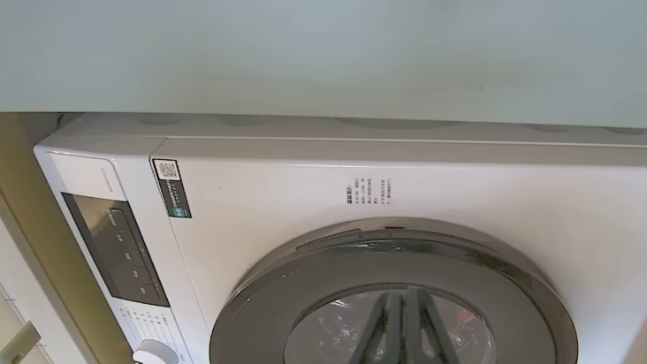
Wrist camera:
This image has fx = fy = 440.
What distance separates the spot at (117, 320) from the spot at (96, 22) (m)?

0.39 m.

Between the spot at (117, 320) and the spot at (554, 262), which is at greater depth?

The spot at (117, 320).

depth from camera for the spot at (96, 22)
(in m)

0.42 m.

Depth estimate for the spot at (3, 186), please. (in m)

0.50 m.

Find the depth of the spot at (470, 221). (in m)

0.45 m.

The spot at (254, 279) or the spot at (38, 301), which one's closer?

The spot at (254, 279).

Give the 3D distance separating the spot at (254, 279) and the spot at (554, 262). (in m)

0.35 m.

